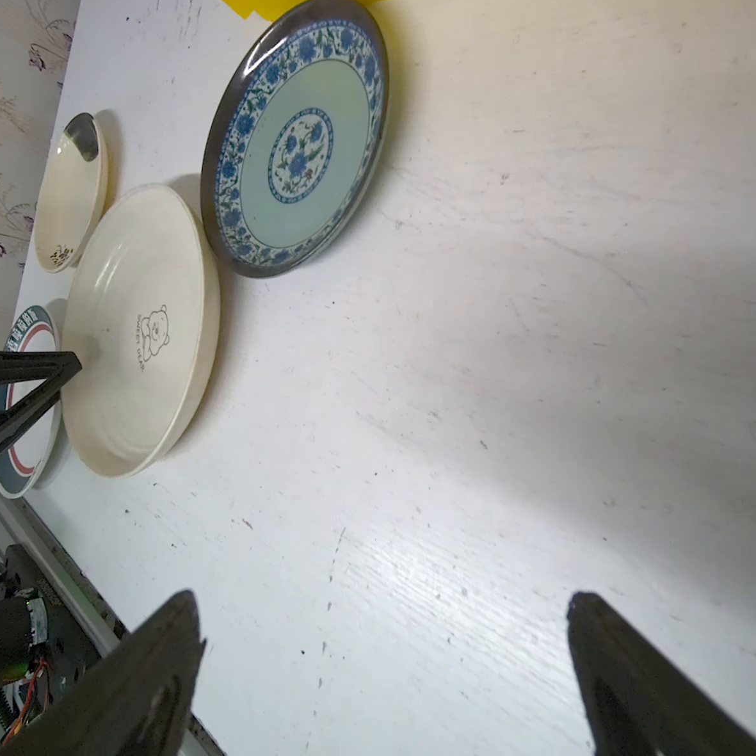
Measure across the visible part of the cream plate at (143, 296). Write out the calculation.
Real span ≈ 19.8 cm
Edges: (121, 475), (160, 184)
Span in the image = √((160 − 121)² + (475 − 184)²) = 294 px
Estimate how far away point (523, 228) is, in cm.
17.7
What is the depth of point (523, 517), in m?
0.17
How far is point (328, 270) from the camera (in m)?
0.24
